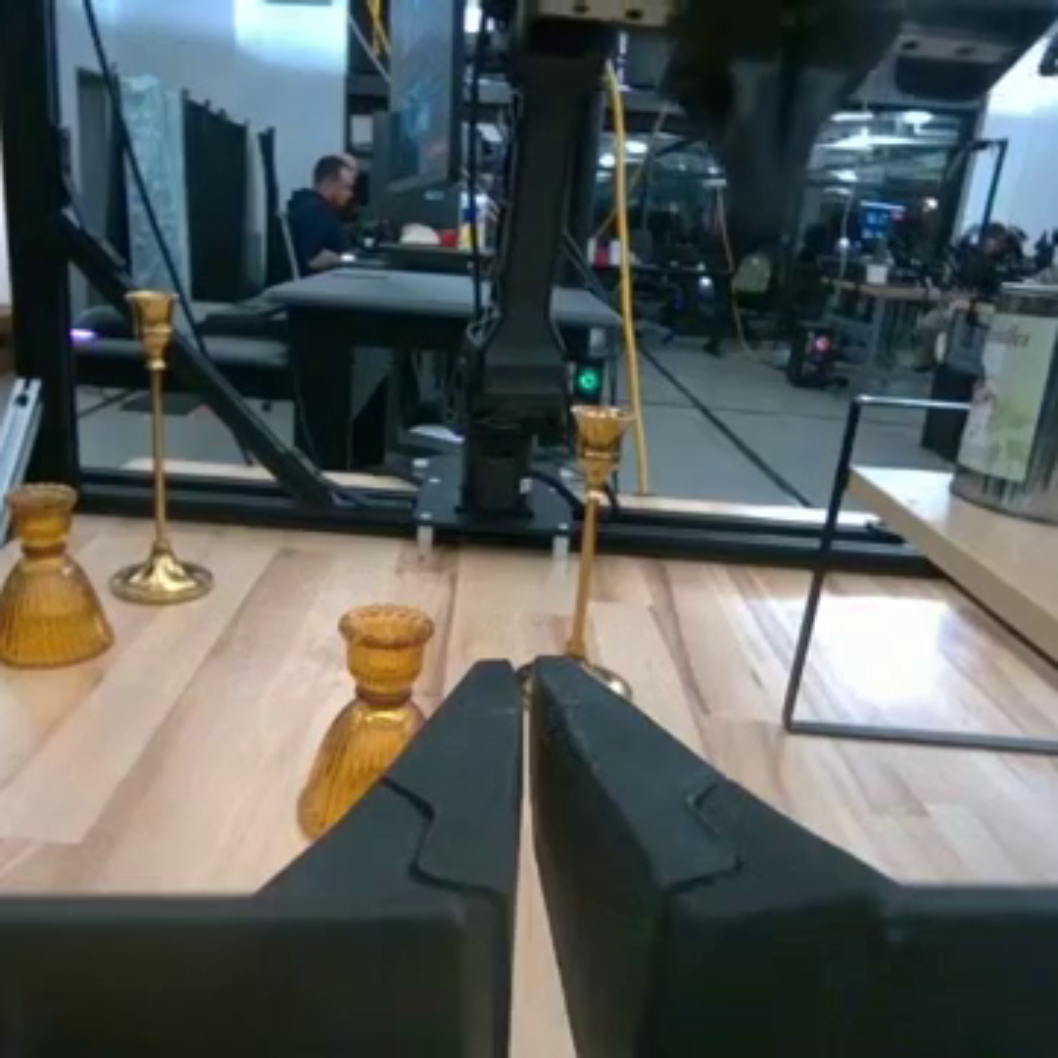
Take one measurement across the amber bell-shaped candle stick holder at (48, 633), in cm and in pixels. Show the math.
Real size: about 9.9 cm
Opposite edges: (51, 486), (51, 665)
Apparent size = 665 - 486 = 179 px
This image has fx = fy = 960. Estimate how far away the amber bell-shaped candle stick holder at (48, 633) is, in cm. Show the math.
Distance from the camera = focal length * real size / apparent size = 960 * 9.9 / 179 = 53.1 cm
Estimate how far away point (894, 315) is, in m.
5.465
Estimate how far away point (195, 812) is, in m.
0.411
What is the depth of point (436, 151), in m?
1.323
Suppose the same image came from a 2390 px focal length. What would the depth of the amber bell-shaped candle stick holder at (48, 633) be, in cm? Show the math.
Distance from the camera = focal length * real size / apparent size = 2390 * 9.9 / 179 = 132.2 cm
